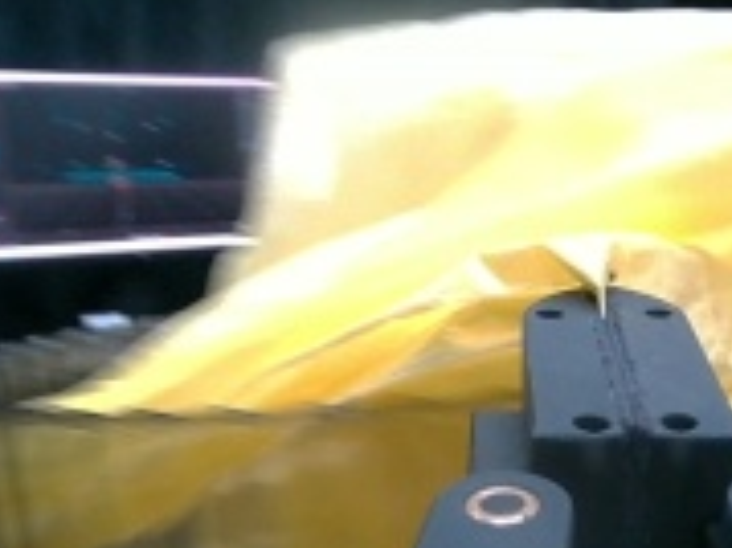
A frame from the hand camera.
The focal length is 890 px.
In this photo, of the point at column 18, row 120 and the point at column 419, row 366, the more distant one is the point at column 18, row 120.
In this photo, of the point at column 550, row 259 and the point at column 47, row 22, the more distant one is the point at column 47, row 22.
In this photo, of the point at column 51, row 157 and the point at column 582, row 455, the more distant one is the point at column 51, row 157.
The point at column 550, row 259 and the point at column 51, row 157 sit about 1.79 m from each other.
